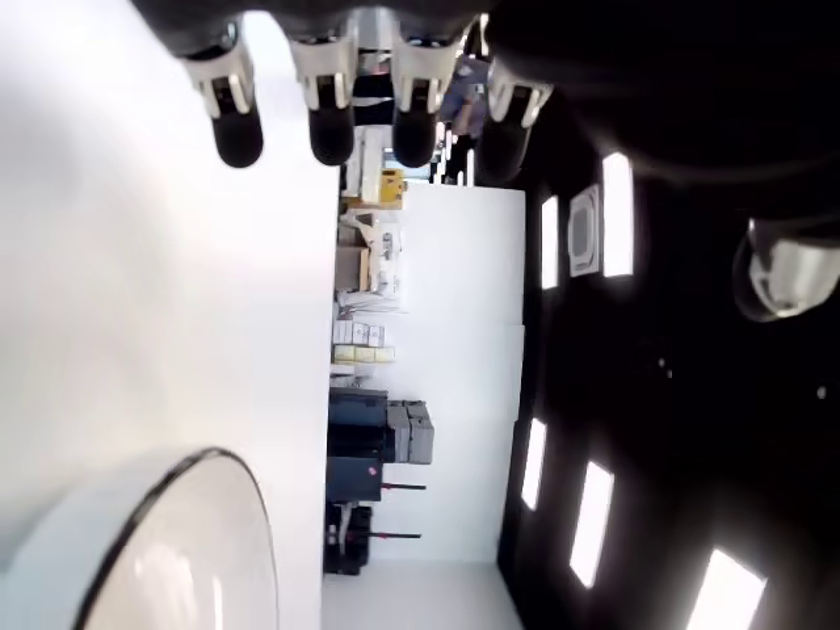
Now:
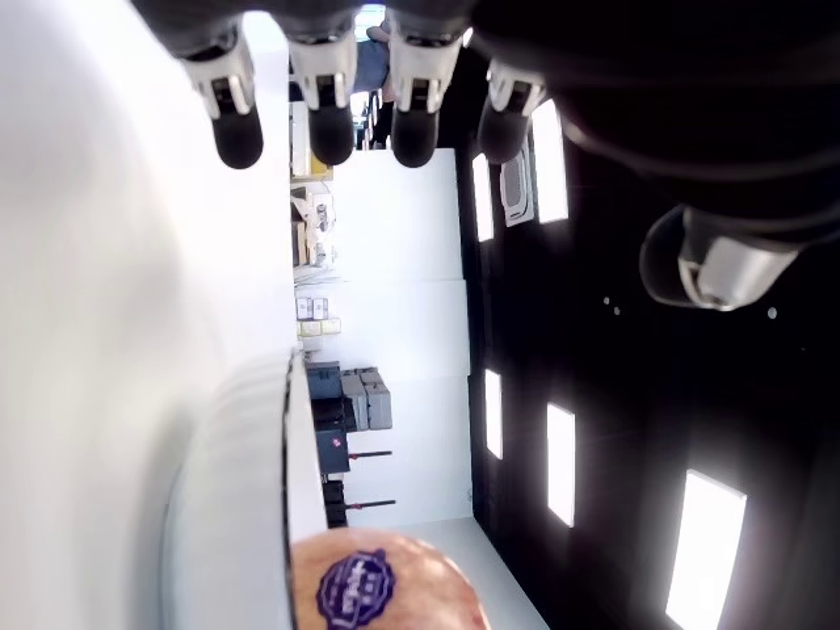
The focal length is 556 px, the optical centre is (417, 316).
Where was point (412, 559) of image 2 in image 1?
out of view
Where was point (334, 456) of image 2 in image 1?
[367, 484]
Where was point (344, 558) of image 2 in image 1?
out of view
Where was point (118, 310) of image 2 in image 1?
out of view
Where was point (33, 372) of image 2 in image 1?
out of view
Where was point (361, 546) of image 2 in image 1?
out of view
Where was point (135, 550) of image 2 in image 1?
out of view
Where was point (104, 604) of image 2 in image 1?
out of view
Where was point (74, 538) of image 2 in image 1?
out of view
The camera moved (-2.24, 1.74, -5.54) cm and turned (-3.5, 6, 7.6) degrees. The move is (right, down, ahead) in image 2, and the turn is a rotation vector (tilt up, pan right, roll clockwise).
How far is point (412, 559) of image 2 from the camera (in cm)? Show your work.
In image 1: out of view, so can't triangulate
Depth by eye: about 14.3 cm
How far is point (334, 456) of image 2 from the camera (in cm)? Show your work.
In image 1: (367, 484)
Lens distortion: small
Without the rotation = (367, 484) rotated by (3.5, -6, -7.6) degrees = (330, 458)
Parallax in x = 330 - 334 = -4 px, too small to triangulate
Depth by eye: about 405.6 cm
